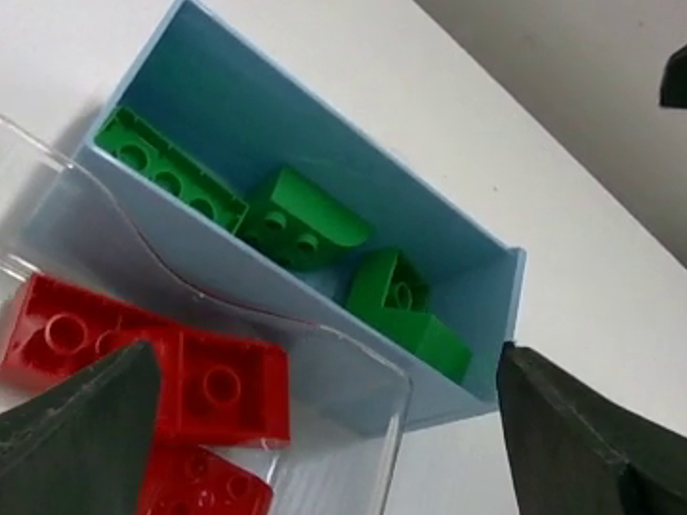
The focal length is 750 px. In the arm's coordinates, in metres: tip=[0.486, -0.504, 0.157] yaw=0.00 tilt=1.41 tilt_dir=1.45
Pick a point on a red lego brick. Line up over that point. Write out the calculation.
Red lego brick: pixel (201, 496)
Going straight down, the gripper lands at: (104, 489)
Error right in the image ≈ 0.025 m
Error up in the image ≈ -0.003 m
Image right, in the arm's axes = (cos(yaw), sin(yaw)) = (cos(0.00), sin(0.00)) = (1.000, 0.000)
Image up, in the arm's axes = (-sin(yaw), cos(yaw)) = (0.000, 1.000)
Move = error right × image right + error up × image up = 0.025 × (1.000, 0.000) + (-0.003) × (0.000, 1.000) = (0.025, -0.003) m
Goal = tip + move = (0.486, -0.504) + (0.025, -0.003) = (0.511, -0.507) m
Length of the move = √(0.025² + (-0.003)²) = 0.025 m
Lined up already (within 0.02 m)? 0.025 ≥ 0.02, so no
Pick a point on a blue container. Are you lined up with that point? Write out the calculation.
Blue container: pixel (195, 82)
Going straight down, the gripper lands at: (104, 489)
Error right in the image ≈ -0.003 m
Error up in the image ≈ 0.138 m
Image right, in the arm's axes = (cos(yaw), sin(yaw)) = (cos(0.00), sin(0.00)) = (1.000, 0.000)
Image up, in the arm's axes = (-sin(yaw), cos(yaw)) = (0.000, 1.000)
Move = error right × image right + error up × image up = -0.003 × (1.000, 0.000) + 0.138 × (0.000, 1.000) = (-0.003, 0.138) m
Goal = tip + move = (0.486, -0.504) + (-0.003, 0.138) = (0.483, -0.366) m
Length of the move = √((-0.003)² + 0.138²) = 0.138 m
Lined up (within 0.02 m)? 0.138 ≥ 0.02, so no
